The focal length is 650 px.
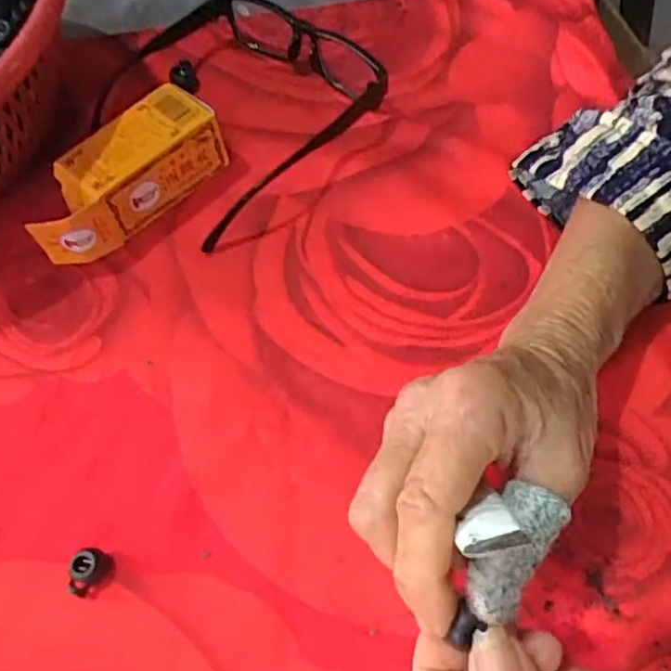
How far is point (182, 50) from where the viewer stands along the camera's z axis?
43.6 cm

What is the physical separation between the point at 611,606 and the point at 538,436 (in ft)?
0.293

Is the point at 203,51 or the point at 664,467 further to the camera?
the point at 203,51

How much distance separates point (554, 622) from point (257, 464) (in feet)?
0.461

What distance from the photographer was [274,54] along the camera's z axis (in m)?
0.430

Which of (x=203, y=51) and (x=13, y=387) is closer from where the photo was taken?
(x=13, y=387)

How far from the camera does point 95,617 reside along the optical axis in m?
0.272

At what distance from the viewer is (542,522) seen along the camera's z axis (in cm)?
20.5

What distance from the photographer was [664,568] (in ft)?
0.849

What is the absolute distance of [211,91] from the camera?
41.3cm

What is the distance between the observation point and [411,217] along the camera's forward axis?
0.357 metres

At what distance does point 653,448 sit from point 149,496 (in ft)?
0.740

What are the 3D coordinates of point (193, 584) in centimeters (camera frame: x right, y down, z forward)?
(-6.0, 10.5, 27.5)

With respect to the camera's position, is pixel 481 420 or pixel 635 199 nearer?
pixel 481 420

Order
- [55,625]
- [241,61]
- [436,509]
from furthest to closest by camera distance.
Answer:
[241,61]
[55,625]
[436,509]

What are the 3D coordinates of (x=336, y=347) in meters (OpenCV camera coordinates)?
(0.001, 0.006, 0.324)

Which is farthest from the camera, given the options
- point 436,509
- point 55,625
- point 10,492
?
point 10,492

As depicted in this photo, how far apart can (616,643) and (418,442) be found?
0.120 metres

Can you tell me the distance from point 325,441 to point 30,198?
0.783 ft

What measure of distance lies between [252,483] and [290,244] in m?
0.132

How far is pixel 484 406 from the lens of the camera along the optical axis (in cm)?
20.6

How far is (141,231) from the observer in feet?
1.205

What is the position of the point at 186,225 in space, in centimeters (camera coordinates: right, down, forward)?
(-8.4, -6.1, 37.1)
